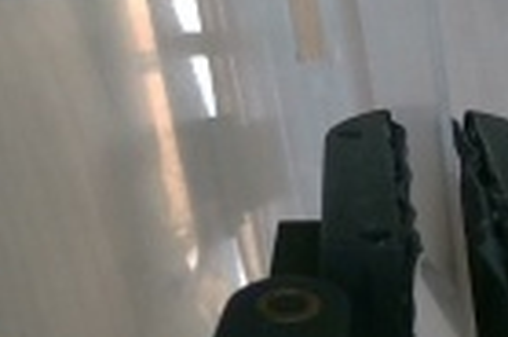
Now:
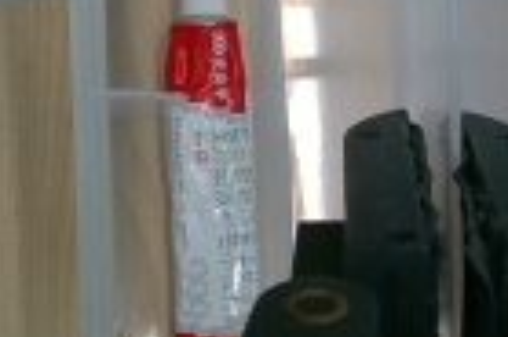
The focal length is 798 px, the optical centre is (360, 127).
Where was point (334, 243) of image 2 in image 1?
on the gripper
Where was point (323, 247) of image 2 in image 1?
on the gripper
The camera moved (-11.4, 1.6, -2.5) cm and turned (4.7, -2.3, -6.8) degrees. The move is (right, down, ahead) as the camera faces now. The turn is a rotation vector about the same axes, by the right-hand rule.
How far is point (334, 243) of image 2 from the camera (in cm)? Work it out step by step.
Same point in image 1: it moves with the camera, so can't triangulate
Estimated depth: about 9.2 cm
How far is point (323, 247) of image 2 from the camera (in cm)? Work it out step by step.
Same point in image 1: it moves with the camera, so can't triangulate
Estimated depth: about 9.2 cm
